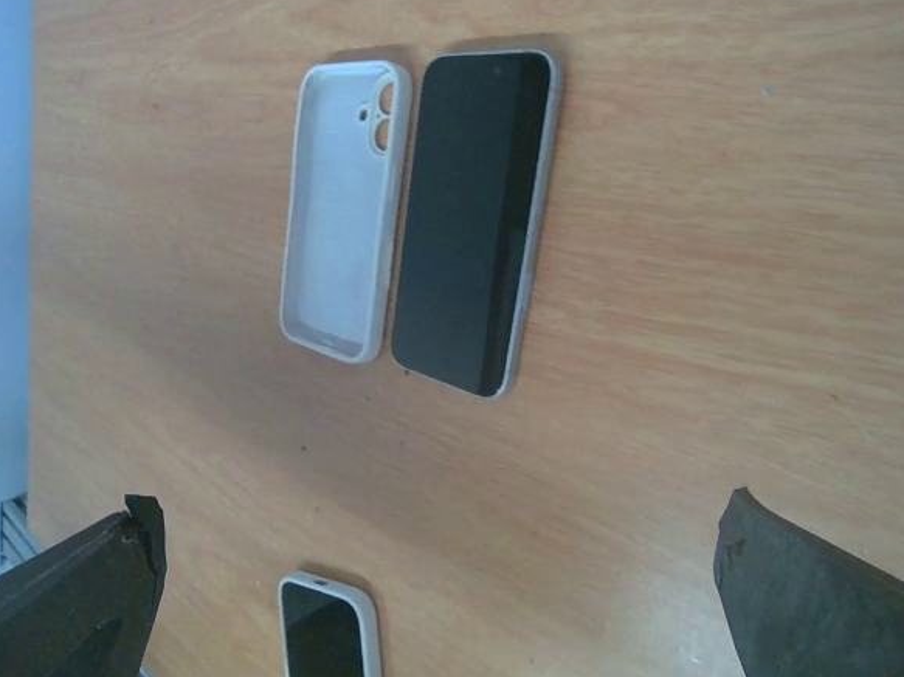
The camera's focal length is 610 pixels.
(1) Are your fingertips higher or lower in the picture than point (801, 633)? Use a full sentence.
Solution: In the picture, the fingertips appear higher than point (801, 633).
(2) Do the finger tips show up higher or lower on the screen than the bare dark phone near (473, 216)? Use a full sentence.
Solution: The finger tips are lower in the frame.
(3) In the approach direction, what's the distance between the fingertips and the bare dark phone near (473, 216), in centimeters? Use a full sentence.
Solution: The remaining forward travel before the fingers are even with the bare dark phone near (473, 216) is 19.1cm.
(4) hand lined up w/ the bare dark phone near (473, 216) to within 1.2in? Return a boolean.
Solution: true
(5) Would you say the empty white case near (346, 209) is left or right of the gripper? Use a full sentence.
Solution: With the gripper as reference, the empty white case near (346, 209) sits to the left.
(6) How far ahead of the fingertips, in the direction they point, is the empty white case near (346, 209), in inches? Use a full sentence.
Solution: The empty white case near (346, 209) lies ahead of the gripper tips, along the gripper axis, by 9.8in.
